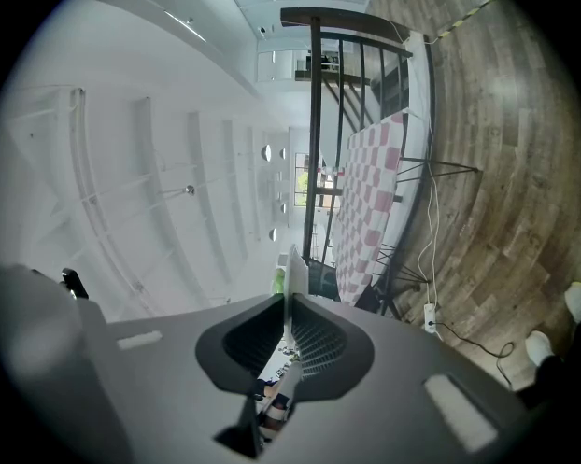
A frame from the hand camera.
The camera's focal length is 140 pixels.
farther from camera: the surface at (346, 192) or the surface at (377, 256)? the surface at (346, 192)
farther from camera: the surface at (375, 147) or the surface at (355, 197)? the surface at (355, 197)
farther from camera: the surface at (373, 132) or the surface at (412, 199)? the surface at (412, 199)
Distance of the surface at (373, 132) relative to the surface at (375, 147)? about 90 millimetres
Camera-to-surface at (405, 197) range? about 1122 millimetres
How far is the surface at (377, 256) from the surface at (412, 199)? about 868 millimetres
